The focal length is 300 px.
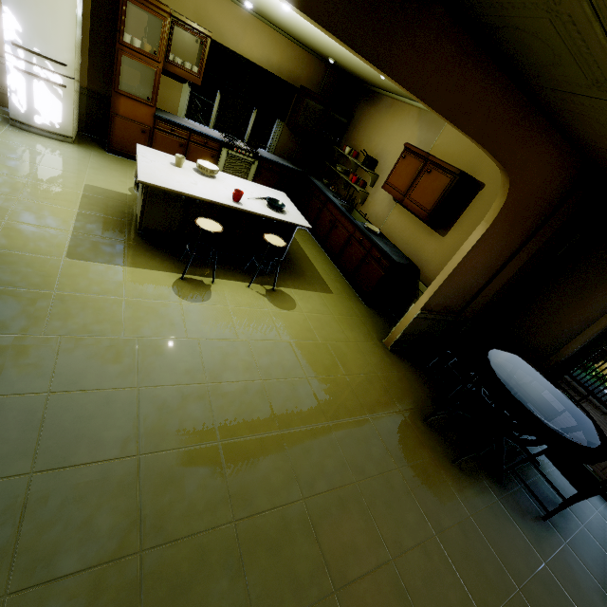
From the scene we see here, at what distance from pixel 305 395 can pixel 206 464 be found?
108 centimetres

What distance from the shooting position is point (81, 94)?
498cm

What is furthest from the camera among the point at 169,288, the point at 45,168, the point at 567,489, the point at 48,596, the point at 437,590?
the point at 45,168

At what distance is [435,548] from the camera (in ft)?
7.34

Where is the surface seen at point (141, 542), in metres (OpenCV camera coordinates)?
(-0.84, 1.24, 1.58)

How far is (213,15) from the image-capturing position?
496cm

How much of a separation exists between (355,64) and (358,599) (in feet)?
20.8

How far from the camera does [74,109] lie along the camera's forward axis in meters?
4.65

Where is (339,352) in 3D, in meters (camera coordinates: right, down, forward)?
(0.42, 0.58, 3.59)

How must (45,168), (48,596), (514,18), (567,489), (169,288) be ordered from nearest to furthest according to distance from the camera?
(48,596) → (514,18) → (169,288) → (567,489) → (45,168)

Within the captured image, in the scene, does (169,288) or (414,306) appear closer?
(169,288)

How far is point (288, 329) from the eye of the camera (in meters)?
3.51

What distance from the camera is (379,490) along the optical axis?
2406 millimetres

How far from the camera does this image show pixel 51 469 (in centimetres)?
165

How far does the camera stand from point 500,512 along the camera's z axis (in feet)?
9.07

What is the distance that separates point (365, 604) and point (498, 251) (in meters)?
3.54

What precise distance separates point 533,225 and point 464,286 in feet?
3.21

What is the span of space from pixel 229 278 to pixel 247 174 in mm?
3467

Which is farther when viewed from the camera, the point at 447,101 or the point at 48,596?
the point at 447,101

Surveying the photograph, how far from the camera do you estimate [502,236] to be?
338 cm

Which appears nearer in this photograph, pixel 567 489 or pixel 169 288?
pixel 169 288

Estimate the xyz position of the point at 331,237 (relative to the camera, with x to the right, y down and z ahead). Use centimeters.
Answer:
(53, -124, 572)

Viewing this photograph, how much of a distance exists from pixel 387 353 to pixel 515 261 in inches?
76.8
